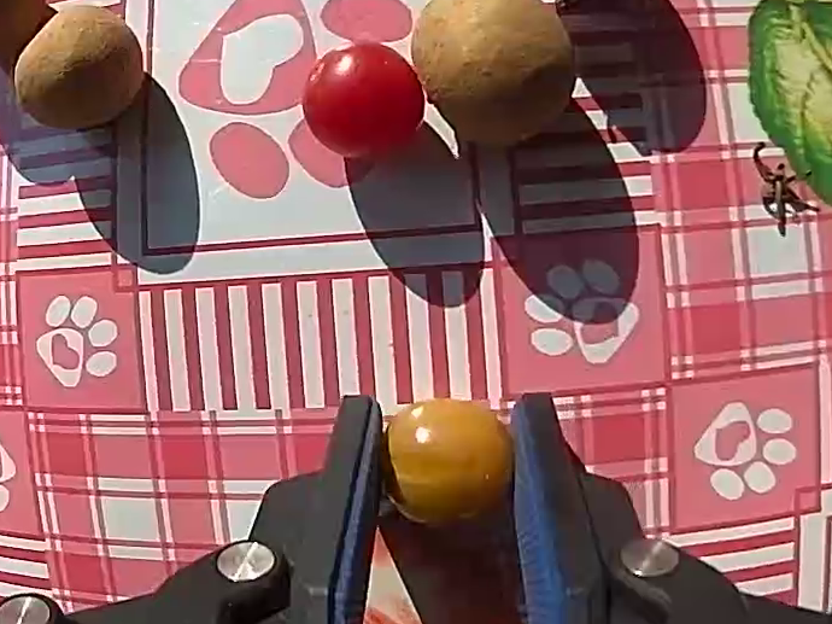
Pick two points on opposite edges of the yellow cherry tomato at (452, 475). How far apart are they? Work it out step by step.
Physical size ≈ 2.0 cm
Edges: (444, 397), (457, 521)
Size in pixels = √((457 − 444)² + (521 − 397)²) = 125 px
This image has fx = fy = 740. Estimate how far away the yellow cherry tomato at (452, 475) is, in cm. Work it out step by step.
Depth = focal length × physical size / size in pixels = 740 × 2.0 / 125 = 11.8 cm
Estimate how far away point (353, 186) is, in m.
0.135
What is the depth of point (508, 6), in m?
0.112
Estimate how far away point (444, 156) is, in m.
0.134
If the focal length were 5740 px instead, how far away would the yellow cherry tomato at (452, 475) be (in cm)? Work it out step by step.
Depth = focal length × physical size / size in pixels = 5740 × 2.0 / 125 = 91.8 cm
